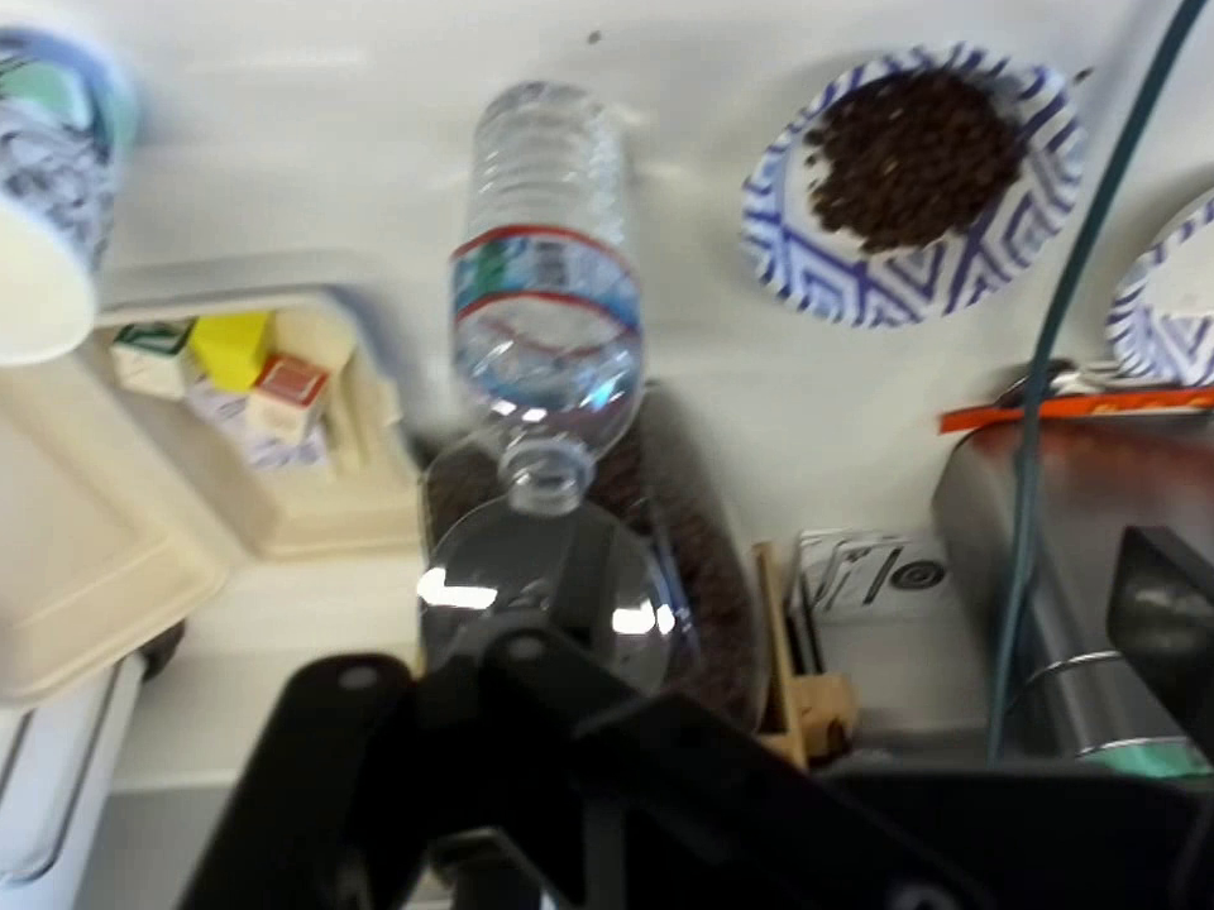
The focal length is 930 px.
Perspective aside, which is smaller, the yellow block at (228, 336) or the blue-and-white paper bowl at (890, 288)? Format: JSON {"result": "yellow block"}
Horizontal direction for moving the blue-and-white paper bowl at (890, 288) to the yellow block at (228, 336)? (left/right)
Format: JSON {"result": "left"}
